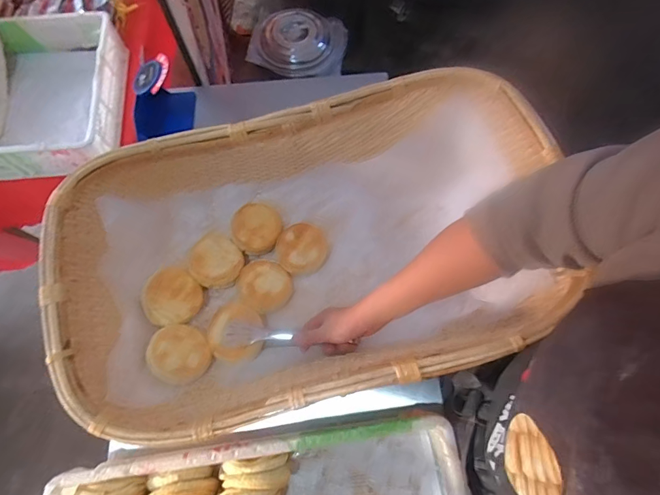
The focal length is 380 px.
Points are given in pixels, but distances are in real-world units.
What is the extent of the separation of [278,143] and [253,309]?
1.026ft

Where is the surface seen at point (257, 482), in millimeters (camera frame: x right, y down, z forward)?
(-106, 342, 553)

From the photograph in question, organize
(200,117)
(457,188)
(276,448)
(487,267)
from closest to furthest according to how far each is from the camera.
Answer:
(487,267), (276,448), (457,188), (200,117)

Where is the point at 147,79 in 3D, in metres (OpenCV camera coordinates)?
(-0.377, -0.346, 0.785)

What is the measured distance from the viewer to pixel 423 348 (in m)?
0.62

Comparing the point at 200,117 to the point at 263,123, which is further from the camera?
the point at 200,117

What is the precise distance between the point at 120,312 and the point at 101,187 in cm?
21.2

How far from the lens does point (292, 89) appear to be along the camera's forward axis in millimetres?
991

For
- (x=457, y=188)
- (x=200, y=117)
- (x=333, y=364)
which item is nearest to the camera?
(x=333, y=364)

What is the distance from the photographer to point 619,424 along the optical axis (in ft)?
0.78

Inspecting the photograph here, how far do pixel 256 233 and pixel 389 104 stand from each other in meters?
0.35

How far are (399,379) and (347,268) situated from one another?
0.916ft

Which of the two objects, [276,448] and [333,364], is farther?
[333,364]

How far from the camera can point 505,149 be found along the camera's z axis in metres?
0.65

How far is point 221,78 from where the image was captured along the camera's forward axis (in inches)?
53.28

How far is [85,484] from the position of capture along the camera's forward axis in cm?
54.3

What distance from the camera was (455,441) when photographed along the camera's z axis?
21.86 inches

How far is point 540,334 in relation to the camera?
508 mm

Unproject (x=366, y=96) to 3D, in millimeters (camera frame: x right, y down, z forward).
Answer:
(64, -267, 676)

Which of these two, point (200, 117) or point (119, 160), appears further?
point (200, 117)

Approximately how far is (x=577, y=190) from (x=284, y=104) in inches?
32.84

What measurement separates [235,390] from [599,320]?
0.53m

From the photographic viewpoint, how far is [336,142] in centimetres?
74.3
